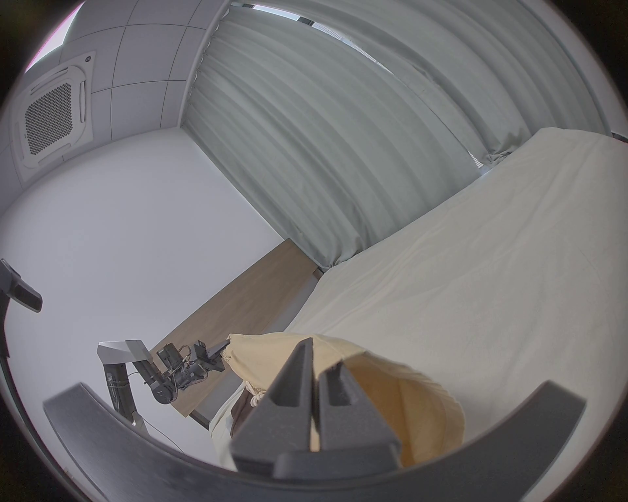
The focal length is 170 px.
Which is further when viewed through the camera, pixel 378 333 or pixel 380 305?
pixel 380 305

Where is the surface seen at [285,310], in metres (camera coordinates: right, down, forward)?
(-0.211, 0.439, 1.207)

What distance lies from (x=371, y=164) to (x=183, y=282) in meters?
1.44

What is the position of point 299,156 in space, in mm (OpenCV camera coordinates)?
(-99, -687, 1126)

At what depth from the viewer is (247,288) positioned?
1140mm

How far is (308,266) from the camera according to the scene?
153.5 cm

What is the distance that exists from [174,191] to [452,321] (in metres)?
1.93

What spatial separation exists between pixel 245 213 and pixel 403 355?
1584 millimetres

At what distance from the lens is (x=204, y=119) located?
1285mm

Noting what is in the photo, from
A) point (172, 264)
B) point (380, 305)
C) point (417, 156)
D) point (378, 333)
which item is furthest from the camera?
point (172, 264)

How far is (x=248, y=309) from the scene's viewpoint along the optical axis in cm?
106.5

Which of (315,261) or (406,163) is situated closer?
(406,163)

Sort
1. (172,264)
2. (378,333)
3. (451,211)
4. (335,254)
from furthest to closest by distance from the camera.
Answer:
(335,254)
(172,264)
(451,211)
(378,333)

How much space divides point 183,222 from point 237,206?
0.52m

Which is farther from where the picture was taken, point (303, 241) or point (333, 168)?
point (303, 241)

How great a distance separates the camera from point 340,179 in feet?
3.66

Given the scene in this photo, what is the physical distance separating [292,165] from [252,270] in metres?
0.86

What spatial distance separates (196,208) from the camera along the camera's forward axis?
49.73 inches

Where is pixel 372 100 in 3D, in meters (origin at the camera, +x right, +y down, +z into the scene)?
(0.335, -0.866, 0.737)

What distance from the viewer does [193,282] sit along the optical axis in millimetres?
993

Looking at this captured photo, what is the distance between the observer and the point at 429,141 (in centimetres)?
72.3

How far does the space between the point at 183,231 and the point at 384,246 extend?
1.46 meters

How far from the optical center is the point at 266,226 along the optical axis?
5.206 feet
